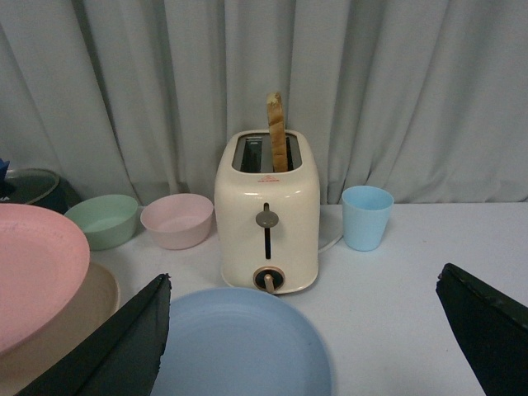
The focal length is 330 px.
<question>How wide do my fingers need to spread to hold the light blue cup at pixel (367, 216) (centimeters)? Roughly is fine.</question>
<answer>about 7 cm</answer>
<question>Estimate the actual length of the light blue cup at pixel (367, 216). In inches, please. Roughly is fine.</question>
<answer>about 4 in</answer>
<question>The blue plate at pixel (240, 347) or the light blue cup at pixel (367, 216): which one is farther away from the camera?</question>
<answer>the light blue cup</answer>
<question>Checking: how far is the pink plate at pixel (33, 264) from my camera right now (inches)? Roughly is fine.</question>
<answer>about 14 in</answer>
